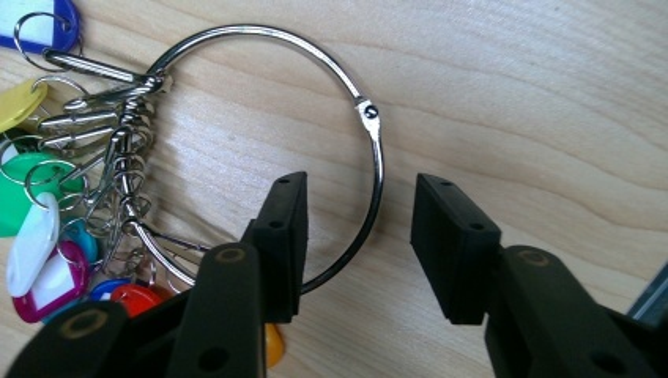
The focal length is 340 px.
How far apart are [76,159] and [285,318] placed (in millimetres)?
94

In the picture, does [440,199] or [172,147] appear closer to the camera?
[440,199]

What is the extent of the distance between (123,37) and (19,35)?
0.032 m

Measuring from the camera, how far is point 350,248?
0.107m

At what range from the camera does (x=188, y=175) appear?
0.121 m

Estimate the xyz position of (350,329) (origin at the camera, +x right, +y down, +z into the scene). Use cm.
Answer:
(0.7, 5.4, 13.2)

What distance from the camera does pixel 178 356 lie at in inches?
1.86

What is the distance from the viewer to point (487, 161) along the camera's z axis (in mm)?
113

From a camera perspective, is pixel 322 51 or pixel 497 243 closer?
pixel 497 243

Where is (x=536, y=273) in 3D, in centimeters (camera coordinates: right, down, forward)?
(3.8, 1.6, 6.4)

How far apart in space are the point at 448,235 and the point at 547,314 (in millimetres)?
27

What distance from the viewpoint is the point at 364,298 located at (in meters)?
0.128

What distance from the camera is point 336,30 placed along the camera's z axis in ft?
0.349

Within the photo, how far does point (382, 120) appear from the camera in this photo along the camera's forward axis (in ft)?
0.367

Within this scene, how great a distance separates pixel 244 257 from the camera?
69mm

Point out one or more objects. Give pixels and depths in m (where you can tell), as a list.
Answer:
- large silver key ring (347, 87)
- tabletop (511, 95): 0.107 m

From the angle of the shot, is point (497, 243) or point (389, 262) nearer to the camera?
point (497, 243)
